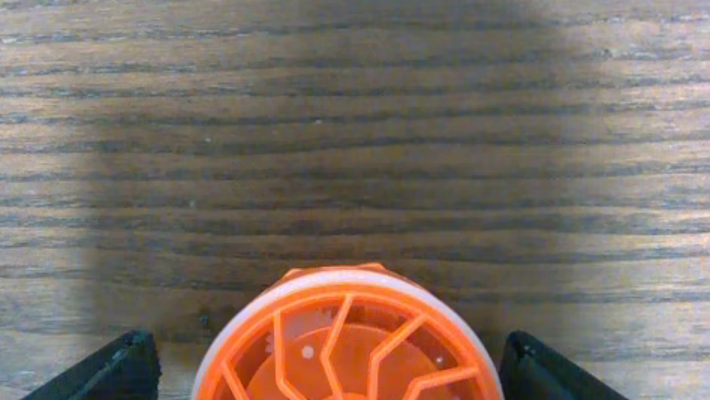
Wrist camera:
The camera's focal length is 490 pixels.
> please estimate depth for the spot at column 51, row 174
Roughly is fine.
It's about 0.10 metres away.
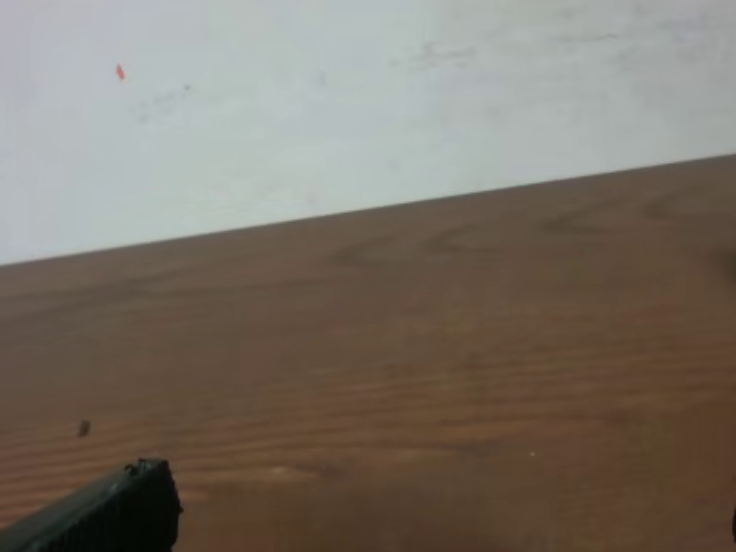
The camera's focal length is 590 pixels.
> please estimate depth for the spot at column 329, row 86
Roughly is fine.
It's about 0.56 metres away.
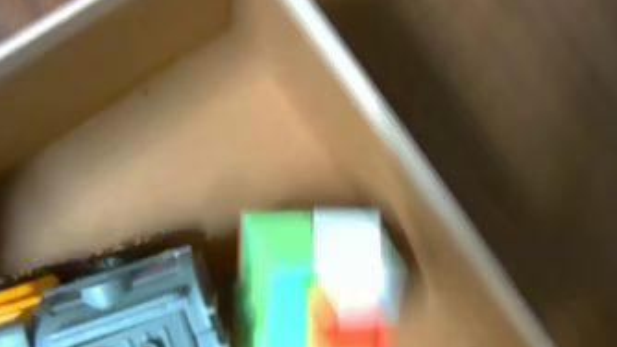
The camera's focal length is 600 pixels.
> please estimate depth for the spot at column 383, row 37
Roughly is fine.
It's about 0.28 metres away.
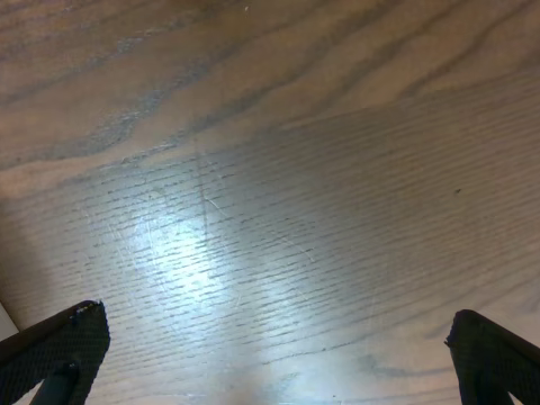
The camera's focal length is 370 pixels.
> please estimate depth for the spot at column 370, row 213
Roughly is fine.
It's about 0.22 metres away.
